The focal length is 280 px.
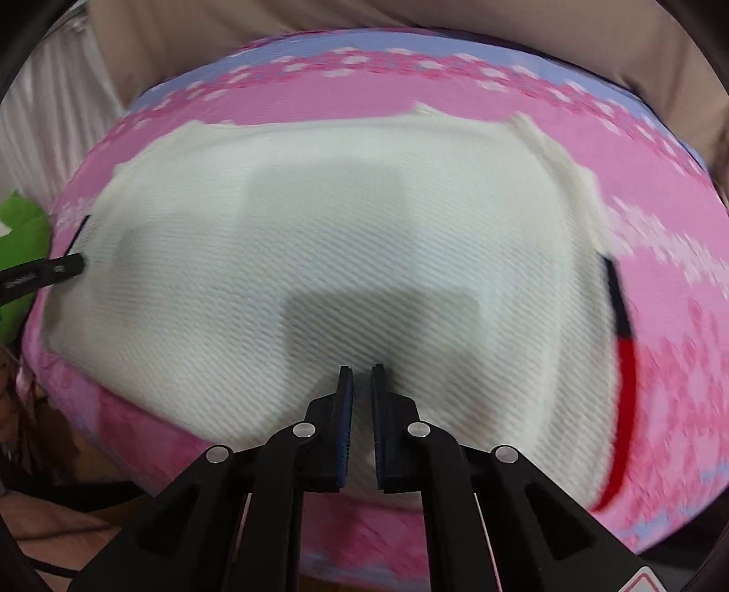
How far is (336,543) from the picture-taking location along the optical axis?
96 millimetres

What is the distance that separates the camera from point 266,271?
0.500 feet

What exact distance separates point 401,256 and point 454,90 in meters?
0.254

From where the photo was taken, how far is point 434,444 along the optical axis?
74 mm

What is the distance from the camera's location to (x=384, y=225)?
0.159 metres

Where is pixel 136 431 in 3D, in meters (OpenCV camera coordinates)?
(-0.140, 0.076, 0.119)

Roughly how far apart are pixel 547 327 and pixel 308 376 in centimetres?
12.4

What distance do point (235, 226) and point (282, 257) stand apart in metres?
0.048

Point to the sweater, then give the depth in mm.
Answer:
(342,237), 158 mm

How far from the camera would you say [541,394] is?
116 mm

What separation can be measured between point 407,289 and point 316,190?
93mm

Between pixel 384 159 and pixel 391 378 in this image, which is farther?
pixel 384 159

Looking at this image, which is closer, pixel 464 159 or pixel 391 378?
pixel 391 378

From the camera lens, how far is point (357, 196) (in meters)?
0.169

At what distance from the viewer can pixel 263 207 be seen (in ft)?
0.570

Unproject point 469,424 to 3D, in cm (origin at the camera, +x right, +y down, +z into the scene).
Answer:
(4.7, 5.2, 11.3)

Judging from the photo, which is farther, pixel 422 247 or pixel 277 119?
pixel 277 119

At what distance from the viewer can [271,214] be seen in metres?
0.170
